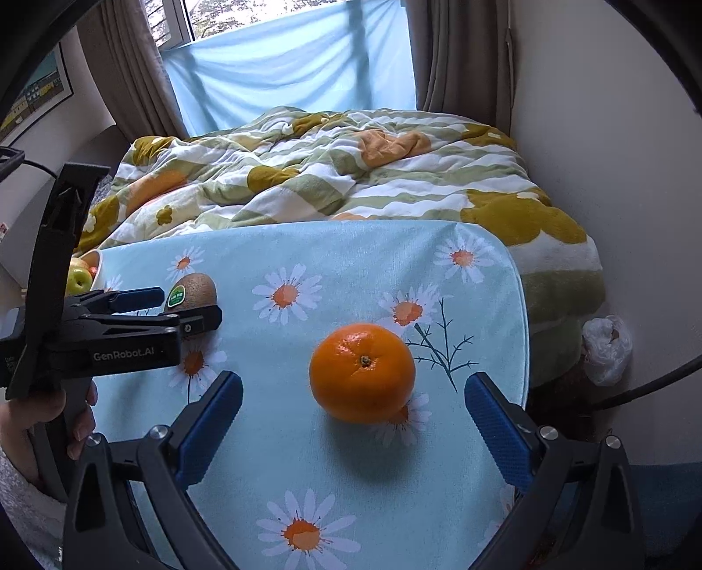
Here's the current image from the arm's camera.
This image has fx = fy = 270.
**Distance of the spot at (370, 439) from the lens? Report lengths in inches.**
5.9

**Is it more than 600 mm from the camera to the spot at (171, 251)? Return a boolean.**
False

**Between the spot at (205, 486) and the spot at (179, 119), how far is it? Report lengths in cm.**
169.4

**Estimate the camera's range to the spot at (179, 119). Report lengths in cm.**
102.9

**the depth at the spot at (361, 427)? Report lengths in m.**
0.154

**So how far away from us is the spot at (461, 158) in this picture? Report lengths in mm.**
627

